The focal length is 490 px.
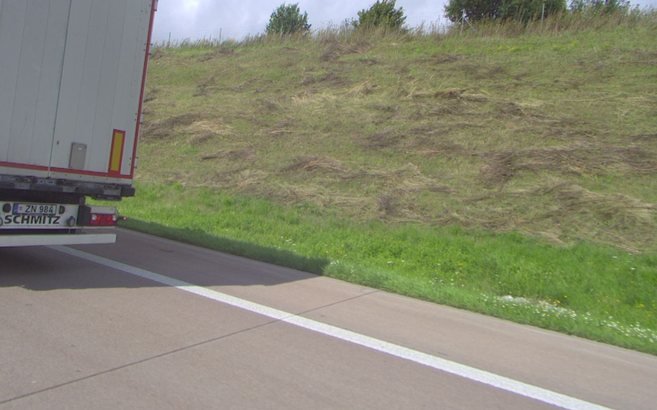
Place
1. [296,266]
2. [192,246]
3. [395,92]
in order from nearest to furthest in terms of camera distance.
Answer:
[296,266] → [192,246] → [395,92]

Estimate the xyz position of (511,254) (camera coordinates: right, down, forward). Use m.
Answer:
(4.02, 1.05, 11.23)

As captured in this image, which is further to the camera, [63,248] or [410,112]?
[410,112]

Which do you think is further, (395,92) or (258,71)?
(258,71)

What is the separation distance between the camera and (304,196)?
15.4 meters

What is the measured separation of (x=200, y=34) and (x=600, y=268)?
30.1ft

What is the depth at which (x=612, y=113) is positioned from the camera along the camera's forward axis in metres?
16.4

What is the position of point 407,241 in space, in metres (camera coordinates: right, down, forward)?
(1.96, 0.86, 12.59)

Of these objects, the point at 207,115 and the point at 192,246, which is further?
the point at 207,115

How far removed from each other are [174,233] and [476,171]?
8.92 metres

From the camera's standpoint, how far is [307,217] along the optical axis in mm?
14307

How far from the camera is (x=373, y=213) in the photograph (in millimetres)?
13903

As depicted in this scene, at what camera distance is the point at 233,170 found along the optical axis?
57.1 feet

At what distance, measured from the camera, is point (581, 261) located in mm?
10952

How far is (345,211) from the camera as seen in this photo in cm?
1425

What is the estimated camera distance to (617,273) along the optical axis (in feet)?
34.3

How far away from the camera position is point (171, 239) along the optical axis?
34.2 feet

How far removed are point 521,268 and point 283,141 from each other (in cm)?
1065

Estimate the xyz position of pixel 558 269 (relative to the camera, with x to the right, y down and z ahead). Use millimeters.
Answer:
(4686, 1264, 10452)

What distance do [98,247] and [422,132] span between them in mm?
13342

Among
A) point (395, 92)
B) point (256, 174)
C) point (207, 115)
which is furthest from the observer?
point (207, 115)

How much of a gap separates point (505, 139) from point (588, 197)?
12.6 feet

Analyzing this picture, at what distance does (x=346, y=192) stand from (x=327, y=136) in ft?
13.7
